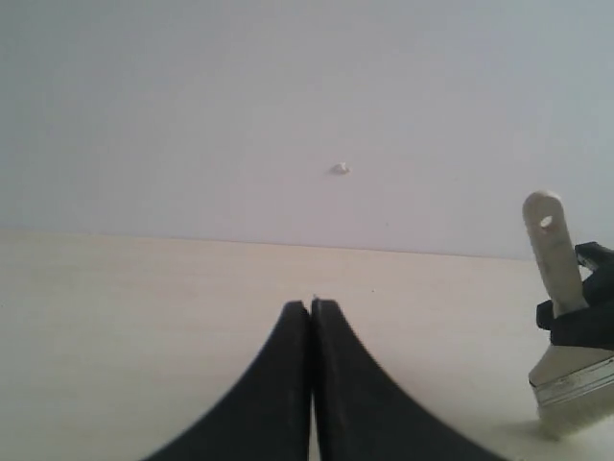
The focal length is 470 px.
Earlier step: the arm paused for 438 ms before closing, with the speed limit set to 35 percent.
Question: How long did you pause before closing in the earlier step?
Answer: 438 ms

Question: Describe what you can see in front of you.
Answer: I see a pale, mostly bare surface with a plain greyish wall behind it. At the right edge, black gripper fingers are around a pale object like a paint brush, with a hole in its handle. A dark pointed shape rises from the bottom of the view.

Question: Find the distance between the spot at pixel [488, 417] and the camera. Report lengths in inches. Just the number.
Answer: 15.1

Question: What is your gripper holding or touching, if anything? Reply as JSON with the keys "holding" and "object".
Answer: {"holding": true, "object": "pale brush-like object with a hole in its handle"}

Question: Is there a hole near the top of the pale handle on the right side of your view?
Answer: Yes, there is a hole near its top.

